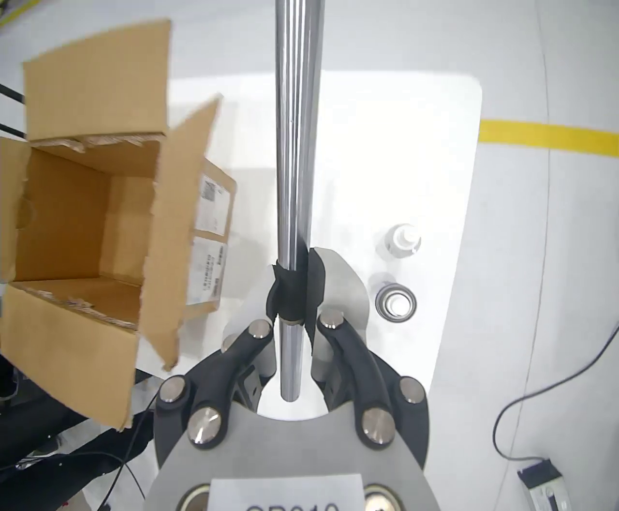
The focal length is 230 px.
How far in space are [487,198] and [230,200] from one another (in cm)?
91.3

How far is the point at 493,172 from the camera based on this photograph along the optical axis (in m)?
0.824

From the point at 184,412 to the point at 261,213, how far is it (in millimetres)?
356

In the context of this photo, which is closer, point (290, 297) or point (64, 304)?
point (290, 297)

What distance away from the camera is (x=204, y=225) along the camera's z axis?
340 mm

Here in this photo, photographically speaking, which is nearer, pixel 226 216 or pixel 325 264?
pixel 325 264

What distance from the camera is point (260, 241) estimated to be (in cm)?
40.0

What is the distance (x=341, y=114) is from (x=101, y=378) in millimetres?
485

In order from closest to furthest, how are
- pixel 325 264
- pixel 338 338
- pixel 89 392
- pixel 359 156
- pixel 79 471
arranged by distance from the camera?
pixel 338 338, pixel 325 264, pixel 89 392, pixel 359 156, pixel 79 471

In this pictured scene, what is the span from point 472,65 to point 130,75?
1.201m

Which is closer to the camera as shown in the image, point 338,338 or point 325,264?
point 338,338

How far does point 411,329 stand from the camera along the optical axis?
0.337 metres

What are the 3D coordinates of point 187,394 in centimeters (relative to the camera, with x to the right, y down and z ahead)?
(-3.3, 4.1, 6.7)

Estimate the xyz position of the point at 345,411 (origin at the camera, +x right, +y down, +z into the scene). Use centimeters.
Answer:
(1.1, 4.1, 6.1)

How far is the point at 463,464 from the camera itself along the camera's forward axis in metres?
0.768

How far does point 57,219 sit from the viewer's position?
40.1 centimetres

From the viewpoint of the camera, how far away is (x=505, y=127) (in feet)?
2.687

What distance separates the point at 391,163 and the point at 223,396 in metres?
0.372

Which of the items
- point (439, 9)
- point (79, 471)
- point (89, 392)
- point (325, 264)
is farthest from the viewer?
point (439, 9)

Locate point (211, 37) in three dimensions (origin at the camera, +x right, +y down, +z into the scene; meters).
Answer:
(-0.488, -1.158, 1.178)

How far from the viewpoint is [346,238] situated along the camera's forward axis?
1.198 ft

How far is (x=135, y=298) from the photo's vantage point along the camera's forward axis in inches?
14.62

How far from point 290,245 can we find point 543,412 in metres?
1.179
